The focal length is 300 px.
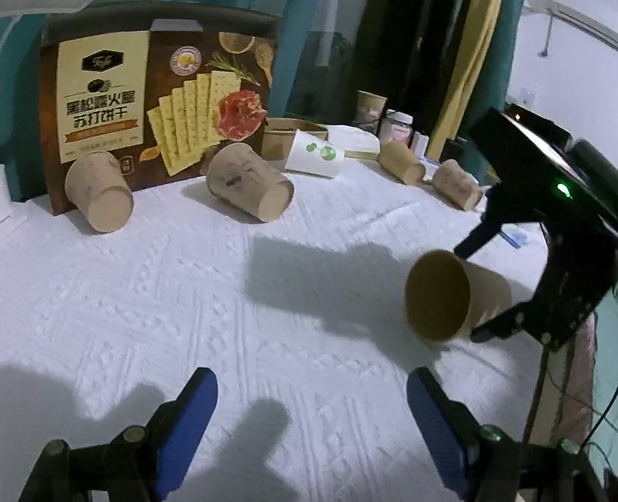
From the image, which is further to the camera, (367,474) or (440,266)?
(440,266)

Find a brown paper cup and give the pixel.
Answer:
(454, 297)

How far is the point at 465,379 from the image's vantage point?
0.710ft

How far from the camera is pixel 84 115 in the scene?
10.75 inches

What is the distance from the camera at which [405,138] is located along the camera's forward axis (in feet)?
2.36

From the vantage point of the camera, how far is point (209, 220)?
0.34 metres

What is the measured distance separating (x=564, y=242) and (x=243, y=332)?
0.761 feet

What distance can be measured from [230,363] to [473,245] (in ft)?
0.71

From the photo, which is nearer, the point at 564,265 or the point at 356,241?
the point at 564,265

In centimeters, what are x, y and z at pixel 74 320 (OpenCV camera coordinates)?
(-18.8, 4.8, 18.4)

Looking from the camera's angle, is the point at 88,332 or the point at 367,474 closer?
the point at 367,474

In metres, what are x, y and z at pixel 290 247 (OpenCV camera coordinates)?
(-0.020, -0.004, 0.320)

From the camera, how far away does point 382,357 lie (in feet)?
0.73

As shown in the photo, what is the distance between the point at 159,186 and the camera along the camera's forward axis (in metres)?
0.39

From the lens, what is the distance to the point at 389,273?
31.9cm

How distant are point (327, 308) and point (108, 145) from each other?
34.3 cm

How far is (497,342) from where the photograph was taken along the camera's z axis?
0.26 metres

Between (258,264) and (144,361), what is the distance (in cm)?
14.2

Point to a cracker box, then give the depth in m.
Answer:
(156,98), 0.328 m

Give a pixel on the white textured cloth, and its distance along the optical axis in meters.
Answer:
[264,329], 0.223 meters
